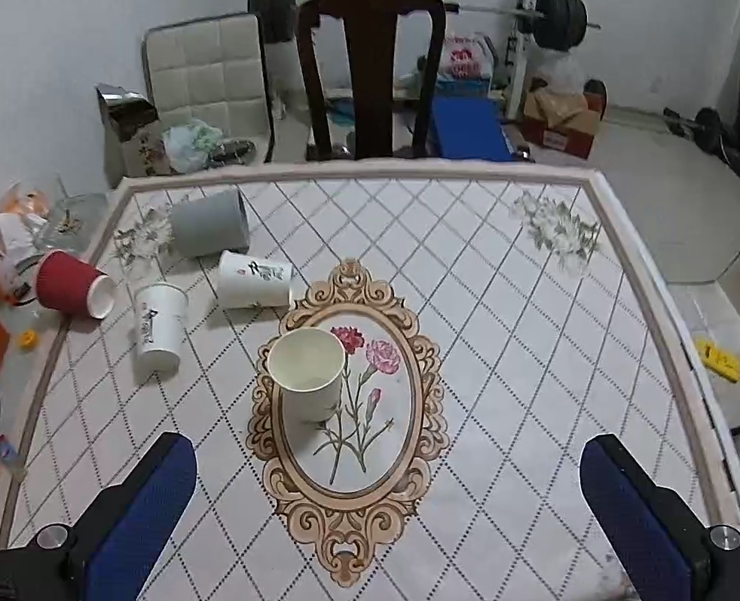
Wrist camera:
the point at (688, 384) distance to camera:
0.471 m
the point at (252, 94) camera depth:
1.290 m
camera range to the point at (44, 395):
0.475 m
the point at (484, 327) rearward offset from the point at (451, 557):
0.166 m
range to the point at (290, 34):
1.726 m
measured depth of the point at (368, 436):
0.452 m
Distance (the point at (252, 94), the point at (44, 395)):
1.105 m
